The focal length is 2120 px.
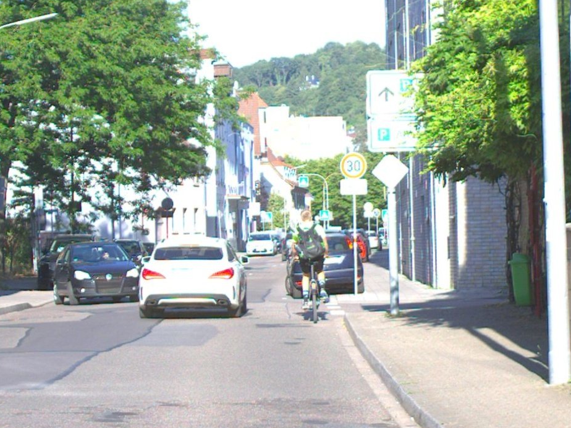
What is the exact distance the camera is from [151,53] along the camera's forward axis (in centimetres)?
7158

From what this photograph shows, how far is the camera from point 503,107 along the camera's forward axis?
74.3ft

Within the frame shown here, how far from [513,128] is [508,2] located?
7.75m

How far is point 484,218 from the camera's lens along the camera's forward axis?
152 feet

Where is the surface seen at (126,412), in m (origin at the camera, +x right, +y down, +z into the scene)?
(-1.38, 1.71, 18.32)

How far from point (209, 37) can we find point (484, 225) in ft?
112

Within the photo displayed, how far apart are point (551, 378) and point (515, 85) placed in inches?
177

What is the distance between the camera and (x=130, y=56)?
72152 mm

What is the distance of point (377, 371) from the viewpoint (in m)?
23.6

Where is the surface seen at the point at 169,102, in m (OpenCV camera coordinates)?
(-4.07, -3.87, 74.37)

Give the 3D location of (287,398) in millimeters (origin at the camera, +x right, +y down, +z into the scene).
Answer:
(18, 1720, 19851)

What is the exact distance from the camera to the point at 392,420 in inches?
698

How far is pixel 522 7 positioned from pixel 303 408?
12671 mm

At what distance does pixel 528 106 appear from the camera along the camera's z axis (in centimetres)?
2253

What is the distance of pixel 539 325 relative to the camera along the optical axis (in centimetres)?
2803

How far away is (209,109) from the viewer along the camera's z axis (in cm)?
7916
